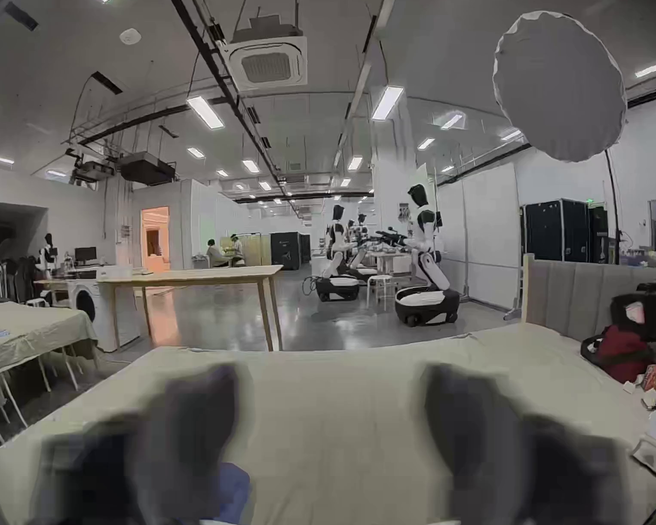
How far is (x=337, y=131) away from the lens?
24.593 ft

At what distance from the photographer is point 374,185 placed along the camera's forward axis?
19.917ft

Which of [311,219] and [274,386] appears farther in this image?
[311,219]

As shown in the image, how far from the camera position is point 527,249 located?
3466 mm

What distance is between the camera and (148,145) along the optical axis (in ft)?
19.168

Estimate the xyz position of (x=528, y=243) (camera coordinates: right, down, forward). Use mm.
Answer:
(3611, -326, 3421)

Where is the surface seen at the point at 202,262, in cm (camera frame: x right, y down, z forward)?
(-362.5, 2.7, 649.7)

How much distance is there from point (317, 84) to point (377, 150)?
2309 mm

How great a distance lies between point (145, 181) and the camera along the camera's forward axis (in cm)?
551.2

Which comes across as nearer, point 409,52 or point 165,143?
point 409,52

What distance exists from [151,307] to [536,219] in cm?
710.1

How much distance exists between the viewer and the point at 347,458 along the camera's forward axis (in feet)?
1.418

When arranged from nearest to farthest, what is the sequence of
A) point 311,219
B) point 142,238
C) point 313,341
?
point 313,341 < point 142,238 < point 311,219

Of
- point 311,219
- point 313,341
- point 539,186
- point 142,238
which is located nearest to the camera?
point 313,341

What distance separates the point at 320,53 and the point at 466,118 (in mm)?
5194

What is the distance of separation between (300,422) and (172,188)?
7581 millimetres

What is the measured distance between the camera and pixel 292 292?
16.106ft

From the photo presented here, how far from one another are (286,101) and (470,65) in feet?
16.051

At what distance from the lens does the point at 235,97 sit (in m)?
3.959

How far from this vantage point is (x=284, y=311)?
3.522 meters

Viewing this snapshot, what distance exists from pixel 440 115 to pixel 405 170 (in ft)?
9.306

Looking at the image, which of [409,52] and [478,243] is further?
[409,52]

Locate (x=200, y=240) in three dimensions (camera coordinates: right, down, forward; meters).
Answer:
(-3.791, -0.636, 6.636)
